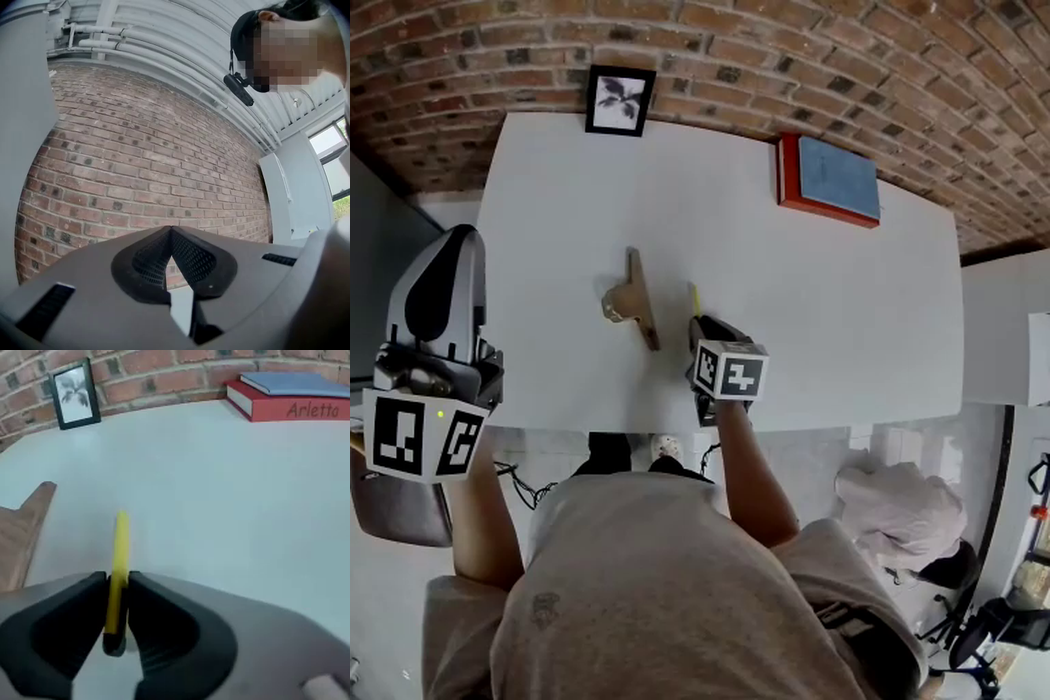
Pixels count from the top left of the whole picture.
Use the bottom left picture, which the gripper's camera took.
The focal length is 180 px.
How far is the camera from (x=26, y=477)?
0.22m

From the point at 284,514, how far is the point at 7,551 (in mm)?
227

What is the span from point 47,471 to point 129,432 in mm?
161

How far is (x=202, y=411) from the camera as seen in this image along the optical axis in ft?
1.06

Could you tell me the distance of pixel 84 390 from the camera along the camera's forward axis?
303 mm

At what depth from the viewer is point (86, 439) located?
0.29 metres

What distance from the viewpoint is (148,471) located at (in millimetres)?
203

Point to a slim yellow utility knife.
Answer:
[117,572]

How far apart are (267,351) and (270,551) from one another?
1.432 feet

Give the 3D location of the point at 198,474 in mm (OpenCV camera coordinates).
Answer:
(26, -52, 194)

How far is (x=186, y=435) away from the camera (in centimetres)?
25.6

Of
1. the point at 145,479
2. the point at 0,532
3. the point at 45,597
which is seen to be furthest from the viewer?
the point at 145,479

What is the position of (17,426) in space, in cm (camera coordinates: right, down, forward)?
(-46.5, -28.5, 36.0)

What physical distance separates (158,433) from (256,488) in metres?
0.18

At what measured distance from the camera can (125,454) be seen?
0.768 ft

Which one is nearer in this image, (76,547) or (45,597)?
(45,597)

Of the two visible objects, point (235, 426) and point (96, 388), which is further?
point (96, 388)

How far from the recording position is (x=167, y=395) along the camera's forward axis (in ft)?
1.19
